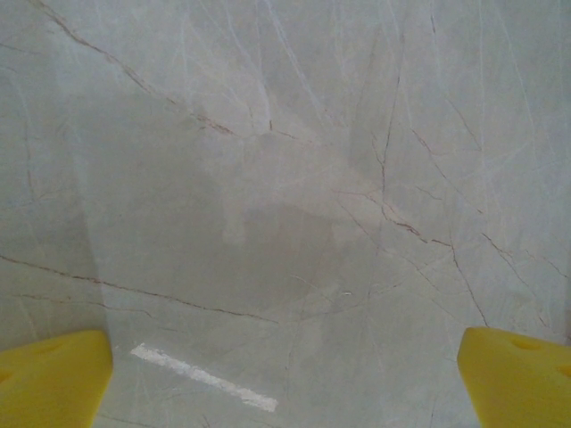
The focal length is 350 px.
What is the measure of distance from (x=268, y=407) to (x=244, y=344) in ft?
0.086

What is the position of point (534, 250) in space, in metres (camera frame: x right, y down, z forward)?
(0.108, 0.015, 0.147)

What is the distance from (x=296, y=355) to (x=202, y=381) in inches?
1.21

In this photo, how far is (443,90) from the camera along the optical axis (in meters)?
0.115

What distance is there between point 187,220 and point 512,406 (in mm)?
86

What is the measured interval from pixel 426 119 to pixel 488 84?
0.094 ft

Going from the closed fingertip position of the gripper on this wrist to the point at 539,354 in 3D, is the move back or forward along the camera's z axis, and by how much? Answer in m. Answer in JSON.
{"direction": "back", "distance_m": 0.020}

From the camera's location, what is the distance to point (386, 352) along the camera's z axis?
0.129 metres

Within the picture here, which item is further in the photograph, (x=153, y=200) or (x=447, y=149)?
(x=447, y=149)

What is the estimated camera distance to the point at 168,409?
0.103m

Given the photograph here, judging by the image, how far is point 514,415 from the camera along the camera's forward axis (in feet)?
0.237

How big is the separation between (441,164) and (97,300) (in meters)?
0.114

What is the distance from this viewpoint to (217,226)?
9.7 centimetres

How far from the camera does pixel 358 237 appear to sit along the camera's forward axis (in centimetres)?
11.4

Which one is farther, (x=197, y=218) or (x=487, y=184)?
(x=487, y=184)

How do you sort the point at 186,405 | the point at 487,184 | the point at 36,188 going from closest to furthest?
the point at 36,188, the point at 186,405, the point at 487,184

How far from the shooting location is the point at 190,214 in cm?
9.4

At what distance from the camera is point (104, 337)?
9.1 centimetres

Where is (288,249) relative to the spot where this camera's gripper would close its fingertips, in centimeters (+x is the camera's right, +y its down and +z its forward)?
(0.2, -2.5, 1.3)

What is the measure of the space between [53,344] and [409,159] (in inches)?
4.41

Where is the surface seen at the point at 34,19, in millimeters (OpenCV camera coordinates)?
(-53, -42, 74)

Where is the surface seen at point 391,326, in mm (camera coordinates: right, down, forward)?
(40, 41, 127)

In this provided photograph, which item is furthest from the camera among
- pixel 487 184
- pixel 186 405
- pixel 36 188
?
pixel 487 184

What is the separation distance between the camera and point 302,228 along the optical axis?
106 mm

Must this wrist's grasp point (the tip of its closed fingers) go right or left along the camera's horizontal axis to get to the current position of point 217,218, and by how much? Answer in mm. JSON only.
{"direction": "left", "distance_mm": 18}

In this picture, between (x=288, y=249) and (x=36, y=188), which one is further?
(x=288, y=249)

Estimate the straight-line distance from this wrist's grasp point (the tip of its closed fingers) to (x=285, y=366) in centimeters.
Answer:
2.6
